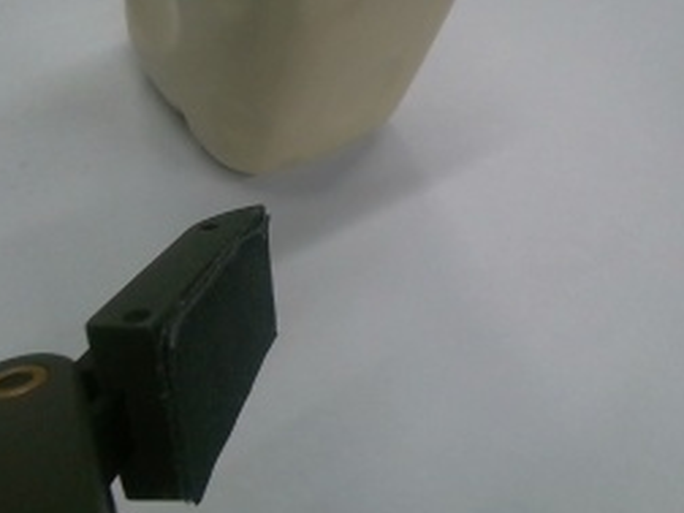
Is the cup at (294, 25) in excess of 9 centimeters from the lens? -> yes
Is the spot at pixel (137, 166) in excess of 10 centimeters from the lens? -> yes
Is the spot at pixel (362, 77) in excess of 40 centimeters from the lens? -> no
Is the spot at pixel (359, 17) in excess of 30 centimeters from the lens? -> no
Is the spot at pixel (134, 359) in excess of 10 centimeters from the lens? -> no
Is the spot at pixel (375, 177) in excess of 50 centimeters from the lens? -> no
